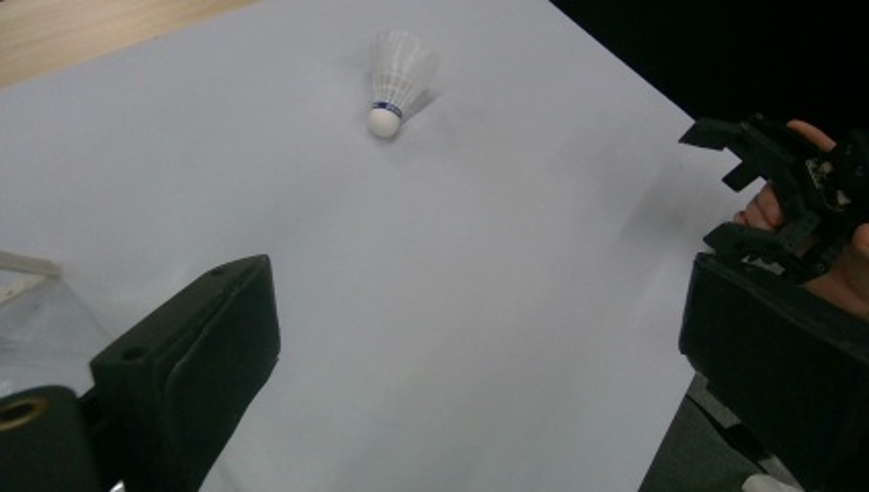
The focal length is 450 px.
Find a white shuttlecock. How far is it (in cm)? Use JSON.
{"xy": [402, 56], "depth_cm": 36.0}
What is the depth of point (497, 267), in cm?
35.2
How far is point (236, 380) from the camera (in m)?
0.076
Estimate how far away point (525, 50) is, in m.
0.481
